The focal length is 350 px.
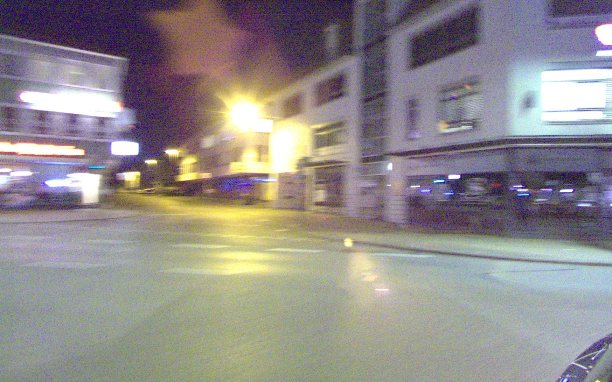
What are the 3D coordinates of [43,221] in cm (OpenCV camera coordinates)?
(-1210, 135, 1592)

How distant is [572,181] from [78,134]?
34.7 metres

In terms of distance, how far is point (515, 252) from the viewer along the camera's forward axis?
9.89m

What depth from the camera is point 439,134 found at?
53.6ft

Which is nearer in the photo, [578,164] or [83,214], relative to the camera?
[578,164]

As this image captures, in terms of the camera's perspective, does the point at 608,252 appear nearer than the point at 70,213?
Yes

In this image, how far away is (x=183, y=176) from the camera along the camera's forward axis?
67109 mm

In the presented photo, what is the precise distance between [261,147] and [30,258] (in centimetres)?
3177

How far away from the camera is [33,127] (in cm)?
2548

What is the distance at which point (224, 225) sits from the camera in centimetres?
1653

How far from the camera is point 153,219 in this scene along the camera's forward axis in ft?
62.0

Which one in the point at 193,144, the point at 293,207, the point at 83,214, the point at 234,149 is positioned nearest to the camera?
the point at 83,214

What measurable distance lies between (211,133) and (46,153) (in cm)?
2937

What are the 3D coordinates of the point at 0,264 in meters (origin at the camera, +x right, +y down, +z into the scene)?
(-6.26, 1.45, 7.09)

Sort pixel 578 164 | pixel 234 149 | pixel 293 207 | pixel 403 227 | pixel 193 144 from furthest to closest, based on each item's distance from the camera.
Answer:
pixel 193 144 → pixel 234 149 → pixel 293 207 → pixel 403 227 → pixel 578 164

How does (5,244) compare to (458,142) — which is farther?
(458,142)

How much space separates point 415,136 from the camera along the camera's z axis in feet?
58.8

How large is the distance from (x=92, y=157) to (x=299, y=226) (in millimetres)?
12587

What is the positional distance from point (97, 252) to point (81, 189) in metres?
21.0

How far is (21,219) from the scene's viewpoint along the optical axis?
53.4 ft

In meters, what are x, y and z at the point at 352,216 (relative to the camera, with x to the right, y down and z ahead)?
(2.93, 1.52, 21.93)

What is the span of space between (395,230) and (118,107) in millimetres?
23796

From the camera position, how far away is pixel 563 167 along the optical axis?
1314cm
